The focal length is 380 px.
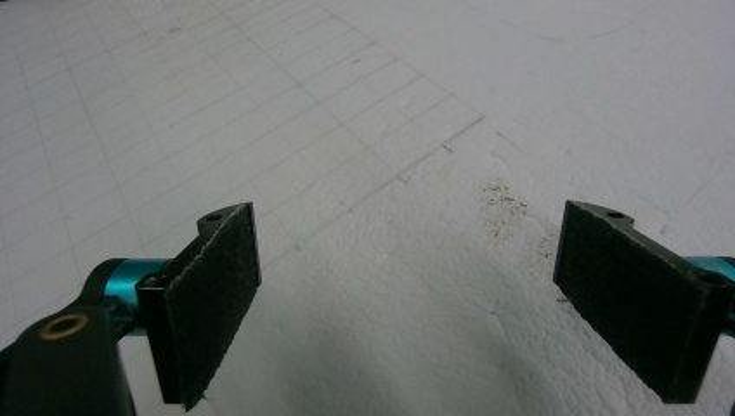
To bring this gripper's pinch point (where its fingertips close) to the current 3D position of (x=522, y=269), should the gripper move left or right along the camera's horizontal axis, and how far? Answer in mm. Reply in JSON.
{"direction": "right", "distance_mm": 42}

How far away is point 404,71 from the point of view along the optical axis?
18.5 centimetres

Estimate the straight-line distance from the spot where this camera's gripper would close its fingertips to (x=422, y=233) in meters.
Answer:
0.024

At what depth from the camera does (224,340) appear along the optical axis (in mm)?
81

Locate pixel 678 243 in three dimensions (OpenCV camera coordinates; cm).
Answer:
(10.1, 1.2, 12.1)

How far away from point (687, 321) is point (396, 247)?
0.083 m

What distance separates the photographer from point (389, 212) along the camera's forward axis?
141mm

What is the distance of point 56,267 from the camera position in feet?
0.476

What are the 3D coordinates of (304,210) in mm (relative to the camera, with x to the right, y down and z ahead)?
(-24, 1, 146)

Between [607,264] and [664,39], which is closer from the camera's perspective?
[607,264]

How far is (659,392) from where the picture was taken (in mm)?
68

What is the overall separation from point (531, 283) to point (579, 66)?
0.372 ft

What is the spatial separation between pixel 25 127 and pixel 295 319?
0.635 feet

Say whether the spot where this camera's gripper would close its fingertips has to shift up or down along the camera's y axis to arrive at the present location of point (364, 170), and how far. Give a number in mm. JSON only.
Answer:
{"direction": "up", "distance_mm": 21}

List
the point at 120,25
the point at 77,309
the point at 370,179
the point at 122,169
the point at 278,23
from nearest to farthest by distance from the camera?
the point at 77,309 < the point at 370,179 < the point at 122,169 < the point at 278,23 < the point at 120,25

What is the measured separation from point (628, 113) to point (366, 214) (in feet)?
0.379

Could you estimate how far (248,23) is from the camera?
230 mm

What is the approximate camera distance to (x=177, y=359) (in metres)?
0.064

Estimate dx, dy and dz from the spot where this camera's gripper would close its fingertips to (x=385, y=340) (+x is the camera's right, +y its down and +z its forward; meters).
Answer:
(-0.003, 0.034, 0.002)

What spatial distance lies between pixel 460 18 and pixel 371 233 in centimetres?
14.2

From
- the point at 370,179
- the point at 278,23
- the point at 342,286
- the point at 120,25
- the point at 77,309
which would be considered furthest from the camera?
the point at 120,25

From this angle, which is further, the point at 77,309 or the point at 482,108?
the point at 482,108

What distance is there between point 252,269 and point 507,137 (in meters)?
0.113

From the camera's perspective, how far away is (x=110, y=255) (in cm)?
14.5

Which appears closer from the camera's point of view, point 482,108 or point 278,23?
point 482,108

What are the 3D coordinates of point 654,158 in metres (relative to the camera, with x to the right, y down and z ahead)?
(0.108, -0.018, 0.140)

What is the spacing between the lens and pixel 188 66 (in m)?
0.212
